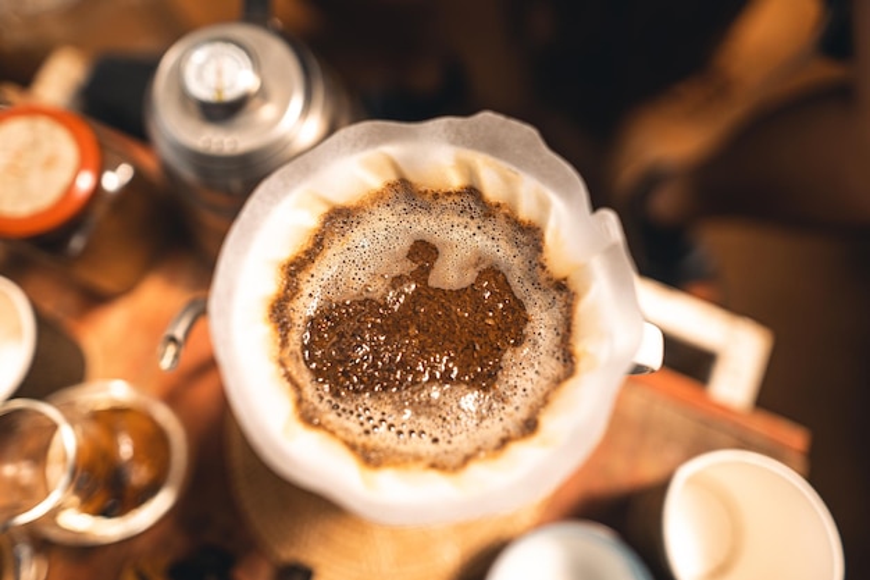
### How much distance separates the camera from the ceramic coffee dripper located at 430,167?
~28.5 centimeters

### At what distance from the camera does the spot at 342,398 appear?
~28.2 centimeters

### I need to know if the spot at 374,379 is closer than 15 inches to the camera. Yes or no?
yes

